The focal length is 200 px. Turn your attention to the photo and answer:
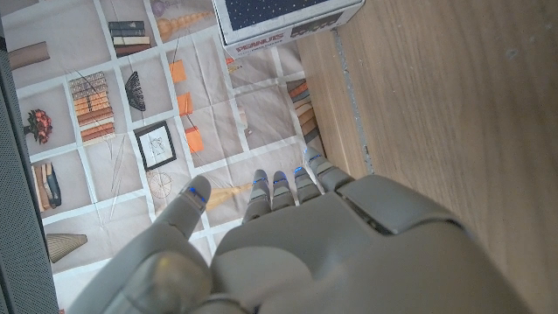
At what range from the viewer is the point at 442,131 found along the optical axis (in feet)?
0.508

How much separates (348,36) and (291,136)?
28.5 centimetres

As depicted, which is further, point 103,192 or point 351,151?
point 103,192

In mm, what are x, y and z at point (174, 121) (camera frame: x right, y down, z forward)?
(-288, -91, 535)

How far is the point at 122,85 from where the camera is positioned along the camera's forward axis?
549mm

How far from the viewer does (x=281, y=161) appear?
519mm

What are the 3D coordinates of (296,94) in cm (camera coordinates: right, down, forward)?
(4.9, -15.9, 55.2)

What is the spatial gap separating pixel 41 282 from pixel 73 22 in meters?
0.676

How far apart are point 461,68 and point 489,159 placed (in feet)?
0.182

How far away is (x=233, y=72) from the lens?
55.6 cm

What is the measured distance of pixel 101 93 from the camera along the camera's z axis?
54.8 cm

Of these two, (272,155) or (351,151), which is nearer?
(351,151)

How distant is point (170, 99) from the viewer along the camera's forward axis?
0.543 meters

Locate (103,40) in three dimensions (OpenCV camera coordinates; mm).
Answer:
(-502, -305, 555)

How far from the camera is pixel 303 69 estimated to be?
540 mm

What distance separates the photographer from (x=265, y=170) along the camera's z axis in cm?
52.0

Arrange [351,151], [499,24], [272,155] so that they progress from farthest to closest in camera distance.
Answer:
[272,155], [351,151], [499,24]

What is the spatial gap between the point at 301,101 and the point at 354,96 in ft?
0.894

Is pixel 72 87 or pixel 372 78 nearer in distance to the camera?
pixel 372 78

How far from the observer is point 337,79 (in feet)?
1.092

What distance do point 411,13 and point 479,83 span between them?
0.073 metres

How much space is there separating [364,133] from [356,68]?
8.1 cm

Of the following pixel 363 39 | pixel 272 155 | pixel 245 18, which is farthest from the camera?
pixel 272 155
